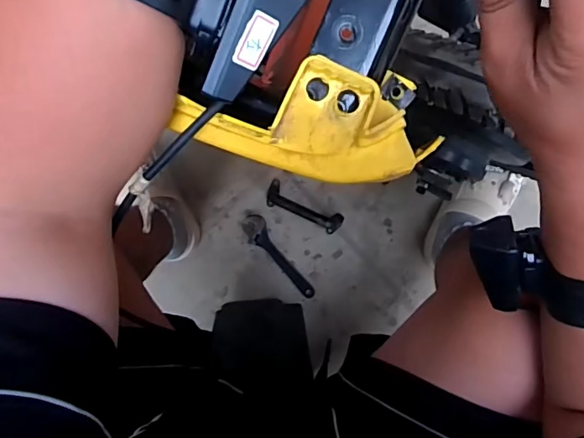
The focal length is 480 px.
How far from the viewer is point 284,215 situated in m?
0.907

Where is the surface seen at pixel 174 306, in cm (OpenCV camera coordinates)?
(-22.6, 16.8, 92.1)

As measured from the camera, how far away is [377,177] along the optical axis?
0.244 metres

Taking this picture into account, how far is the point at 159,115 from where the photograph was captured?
0.724 ft

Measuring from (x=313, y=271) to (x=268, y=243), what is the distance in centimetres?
10.0

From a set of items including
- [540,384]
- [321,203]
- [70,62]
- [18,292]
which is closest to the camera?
[70,62]

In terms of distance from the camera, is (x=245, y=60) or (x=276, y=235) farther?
(x=276, y=235)

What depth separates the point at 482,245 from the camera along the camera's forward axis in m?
0.316

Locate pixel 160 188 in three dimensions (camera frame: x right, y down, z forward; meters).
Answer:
(-0.233, -0.054, 0.852)

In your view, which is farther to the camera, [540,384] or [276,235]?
[276,235]

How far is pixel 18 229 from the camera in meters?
0.201

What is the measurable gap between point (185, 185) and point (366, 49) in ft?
2.340

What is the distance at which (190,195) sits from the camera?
0.914 meters

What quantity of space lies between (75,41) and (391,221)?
0.776m

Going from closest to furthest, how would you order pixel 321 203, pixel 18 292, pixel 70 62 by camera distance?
pixel 70 62 → pixel 18 292 → pixel 321 203

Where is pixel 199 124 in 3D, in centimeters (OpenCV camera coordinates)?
(-4.6, -4.7, 23.8)

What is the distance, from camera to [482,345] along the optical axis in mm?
395

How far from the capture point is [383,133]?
0.228m

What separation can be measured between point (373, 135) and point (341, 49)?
48 mm

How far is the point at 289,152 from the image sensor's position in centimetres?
24.7

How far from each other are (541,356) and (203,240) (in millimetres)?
669

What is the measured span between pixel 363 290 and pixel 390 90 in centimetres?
72.3

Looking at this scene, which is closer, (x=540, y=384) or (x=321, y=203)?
(x=540, y=384)
